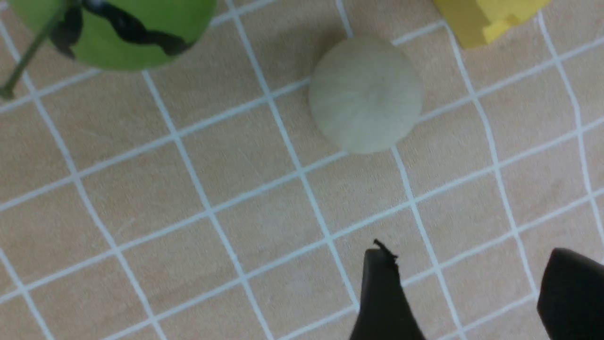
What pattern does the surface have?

It has a grid of pale lines forming squares on a tan background.

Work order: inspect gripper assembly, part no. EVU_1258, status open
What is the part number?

EVU_1258

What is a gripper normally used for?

It is used to grasp, hold and move objects.

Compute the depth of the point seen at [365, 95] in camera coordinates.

About 20.5 centimeters

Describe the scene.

A tan surface with a grid of pale lines holds a pale rounded object, with part of a green object with dark markings at the top left and part of a yellow object at the top right. Dark shapes that look like gripper fingers reach in from the bottom right.

